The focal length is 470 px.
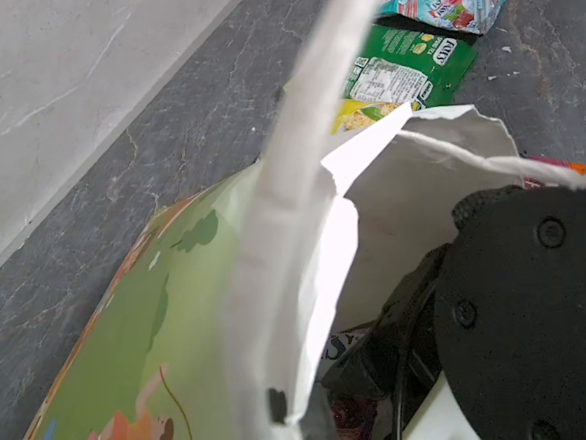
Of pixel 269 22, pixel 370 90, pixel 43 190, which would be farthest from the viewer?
pixel 269 22

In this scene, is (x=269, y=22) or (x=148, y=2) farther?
(x=269, y=22)

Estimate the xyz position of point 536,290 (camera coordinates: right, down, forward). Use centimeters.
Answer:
(5.0, 1.3, 9.8)

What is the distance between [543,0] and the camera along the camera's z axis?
0.522 meters

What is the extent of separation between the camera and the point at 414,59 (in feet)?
1.564

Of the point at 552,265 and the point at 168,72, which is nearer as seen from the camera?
the point at 552,265

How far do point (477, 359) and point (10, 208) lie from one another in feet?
1.737

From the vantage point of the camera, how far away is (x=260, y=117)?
0.522 metres

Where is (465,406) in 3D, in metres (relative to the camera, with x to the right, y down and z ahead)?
(0.039, 0.038, 0.111)

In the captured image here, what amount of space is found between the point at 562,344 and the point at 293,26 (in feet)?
1.895

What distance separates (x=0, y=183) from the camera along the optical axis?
492mm

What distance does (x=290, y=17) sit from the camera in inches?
24.42

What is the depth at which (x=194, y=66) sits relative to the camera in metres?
0.606

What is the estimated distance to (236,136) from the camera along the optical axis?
1.684 ft

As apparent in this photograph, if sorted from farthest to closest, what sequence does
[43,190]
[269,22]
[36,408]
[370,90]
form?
[269,22], [43,190], [370,90], [36,408]

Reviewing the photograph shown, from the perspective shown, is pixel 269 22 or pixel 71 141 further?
pixel 269 22

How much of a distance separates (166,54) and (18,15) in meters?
0.202

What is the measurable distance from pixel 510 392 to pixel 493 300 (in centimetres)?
1.7

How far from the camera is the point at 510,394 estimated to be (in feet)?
0.337

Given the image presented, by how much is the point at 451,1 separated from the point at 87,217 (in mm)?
460

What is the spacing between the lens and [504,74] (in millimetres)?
476

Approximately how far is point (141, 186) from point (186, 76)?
172 millimetres

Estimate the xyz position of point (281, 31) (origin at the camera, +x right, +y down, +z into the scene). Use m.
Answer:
(-0.015, -0.239, 0.605)
